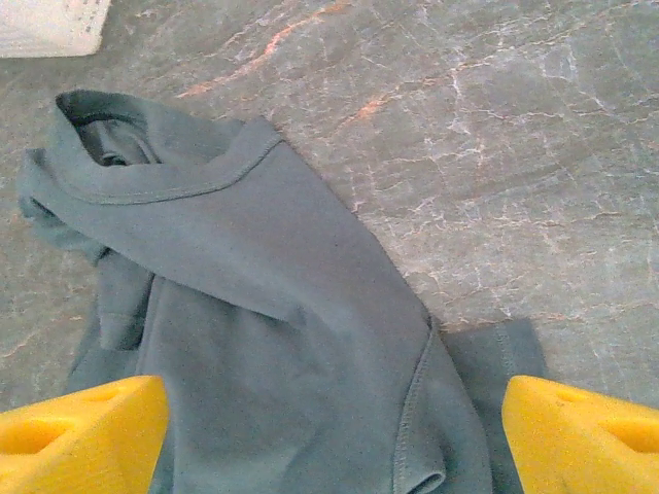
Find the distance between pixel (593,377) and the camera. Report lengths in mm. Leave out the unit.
212
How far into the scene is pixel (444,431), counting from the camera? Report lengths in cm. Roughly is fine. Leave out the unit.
19
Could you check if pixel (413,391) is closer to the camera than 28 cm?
Yes
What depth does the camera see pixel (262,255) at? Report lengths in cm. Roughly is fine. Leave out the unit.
26
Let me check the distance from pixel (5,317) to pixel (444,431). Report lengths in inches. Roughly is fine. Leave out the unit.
16
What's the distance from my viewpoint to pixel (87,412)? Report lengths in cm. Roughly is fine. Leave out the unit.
7
